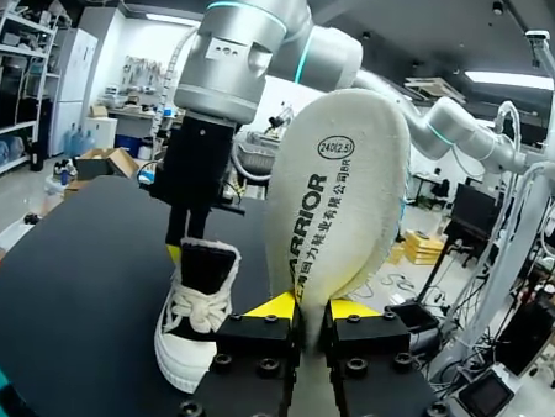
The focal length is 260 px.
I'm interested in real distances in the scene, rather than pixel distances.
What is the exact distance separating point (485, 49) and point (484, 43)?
188mm

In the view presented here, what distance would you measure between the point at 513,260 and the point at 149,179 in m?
1.711

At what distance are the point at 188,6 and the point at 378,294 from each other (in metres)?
5.117

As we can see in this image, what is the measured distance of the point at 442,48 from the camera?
3.296 metres

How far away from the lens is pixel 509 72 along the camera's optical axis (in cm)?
192.9

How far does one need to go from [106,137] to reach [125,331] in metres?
3.808

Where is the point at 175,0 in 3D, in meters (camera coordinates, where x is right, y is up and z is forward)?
(-1.965, 3.559, 3.241)

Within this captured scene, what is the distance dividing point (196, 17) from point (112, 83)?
2001 millimetres

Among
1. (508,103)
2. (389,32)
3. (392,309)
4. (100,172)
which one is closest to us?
(508,103)

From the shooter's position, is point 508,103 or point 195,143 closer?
point 195,143

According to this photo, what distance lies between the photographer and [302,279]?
4.60 inches

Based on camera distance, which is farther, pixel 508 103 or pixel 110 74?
pixel 110 74

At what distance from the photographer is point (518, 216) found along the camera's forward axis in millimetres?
637

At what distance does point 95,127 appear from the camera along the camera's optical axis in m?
2.950

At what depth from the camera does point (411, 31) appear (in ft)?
10.713

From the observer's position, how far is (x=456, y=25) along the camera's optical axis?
2426 millimetres

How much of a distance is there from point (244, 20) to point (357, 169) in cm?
20.3

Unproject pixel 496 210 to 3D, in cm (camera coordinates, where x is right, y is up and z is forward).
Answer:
(126.1, -2.6, 112.6)

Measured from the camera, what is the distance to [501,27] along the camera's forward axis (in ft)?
6.040

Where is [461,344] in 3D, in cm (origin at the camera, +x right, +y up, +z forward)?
(76.9, -61.4, 80.7)

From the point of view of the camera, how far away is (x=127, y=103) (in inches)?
161.31

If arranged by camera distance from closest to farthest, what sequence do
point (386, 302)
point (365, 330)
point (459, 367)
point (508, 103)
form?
point (365, 330) < point (508, 103) < point (459, 367) < point (386, 302)
